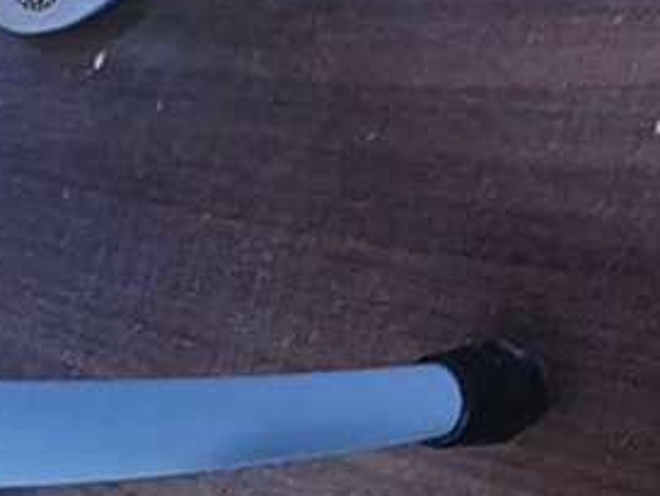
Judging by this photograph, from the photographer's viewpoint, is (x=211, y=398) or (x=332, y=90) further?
(x=332, y=90)

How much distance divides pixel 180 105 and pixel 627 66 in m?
0.117

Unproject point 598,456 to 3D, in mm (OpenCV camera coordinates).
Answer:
(53, 41, 154)

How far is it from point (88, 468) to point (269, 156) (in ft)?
0.399

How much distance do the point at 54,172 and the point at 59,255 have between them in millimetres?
26

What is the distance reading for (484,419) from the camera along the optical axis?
14.4 cm

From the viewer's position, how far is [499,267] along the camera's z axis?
0.172 metres

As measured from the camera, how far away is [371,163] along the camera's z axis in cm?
19.1

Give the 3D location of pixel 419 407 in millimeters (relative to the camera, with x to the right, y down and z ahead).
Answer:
(14, 25, 128)

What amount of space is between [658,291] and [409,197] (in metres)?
0.059

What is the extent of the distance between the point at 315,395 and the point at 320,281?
76mm

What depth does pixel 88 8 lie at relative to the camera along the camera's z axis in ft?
0.755

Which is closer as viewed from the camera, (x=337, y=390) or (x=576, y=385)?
(x=337, y=390)

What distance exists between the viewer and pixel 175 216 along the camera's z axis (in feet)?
0.682

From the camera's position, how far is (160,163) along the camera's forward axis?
21.5cm

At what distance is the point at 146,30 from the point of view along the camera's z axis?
0.231m

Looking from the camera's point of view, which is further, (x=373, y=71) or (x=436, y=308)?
(x=373, y=71)

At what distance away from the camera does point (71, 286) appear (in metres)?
0.215

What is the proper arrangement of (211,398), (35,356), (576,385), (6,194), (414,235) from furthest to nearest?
(6,194) > (35,356) > (414,235) > (576,385) > (211,398)

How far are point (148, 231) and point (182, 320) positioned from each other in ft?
0.090

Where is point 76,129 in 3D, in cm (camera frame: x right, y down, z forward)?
(-7.4, -3.4, 23.1)

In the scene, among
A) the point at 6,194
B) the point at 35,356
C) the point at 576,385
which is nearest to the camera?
the point at 576,385

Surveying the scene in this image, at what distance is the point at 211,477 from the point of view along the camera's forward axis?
0.602ft
